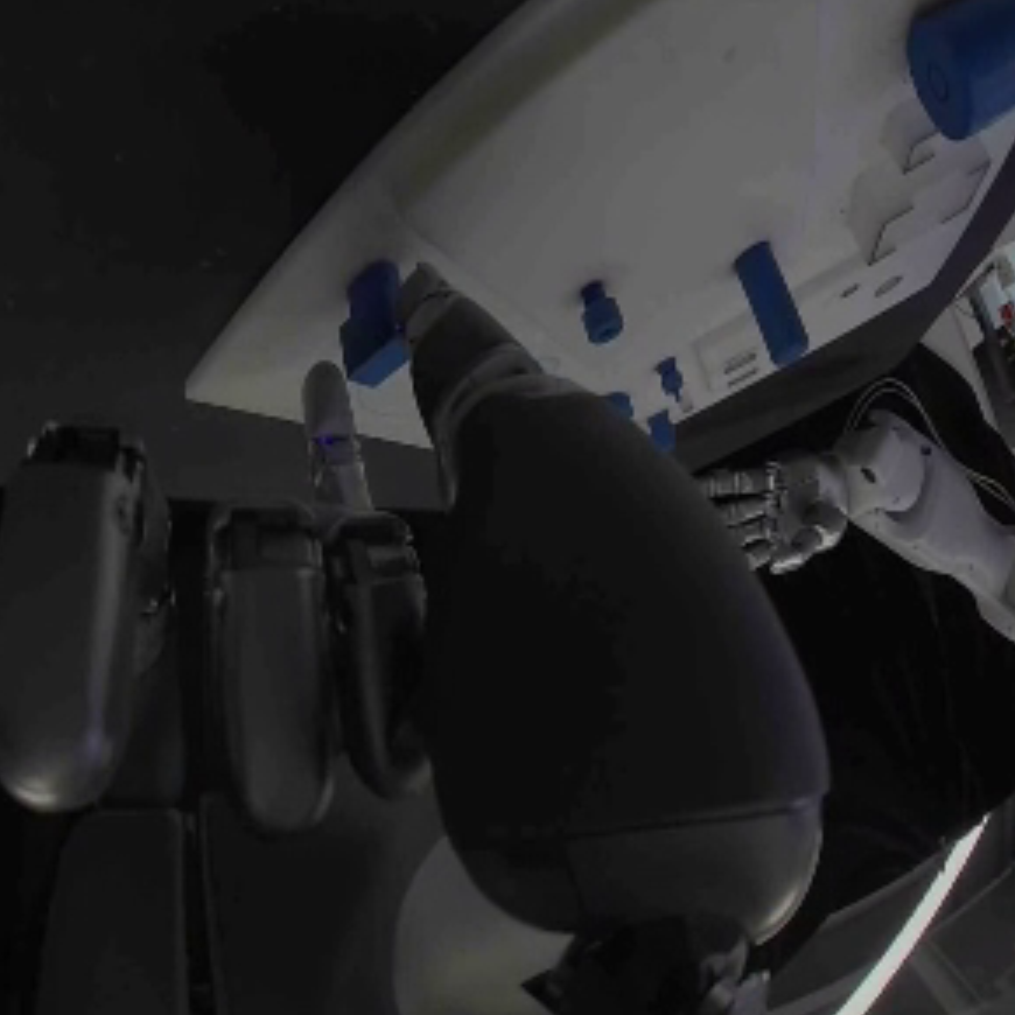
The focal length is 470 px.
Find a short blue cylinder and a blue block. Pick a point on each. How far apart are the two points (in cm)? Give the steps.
Short blue cylinder: at (757, 267), depth ~ 14.9 cm
Blue block: at (372, 344), depth ~ 13.1 cm
Difference across the image ~ 14.3 cm
Depth difference = 14.9 - 13.1 = 1.8 cm
Distance = sqrt(difference across the image**2 + depth difference**2) = sqrt(14.3**2 + 1.8**2) = 14.4 cm
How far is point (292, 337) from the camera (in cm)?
15.8
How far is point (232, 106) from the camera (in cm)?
9.0
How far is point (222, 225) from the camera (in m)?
0.116
